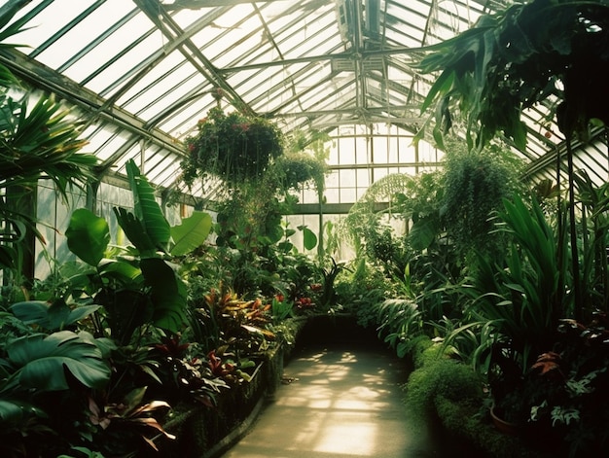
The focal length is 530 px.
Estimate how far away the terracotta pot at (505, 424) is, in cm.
251.8
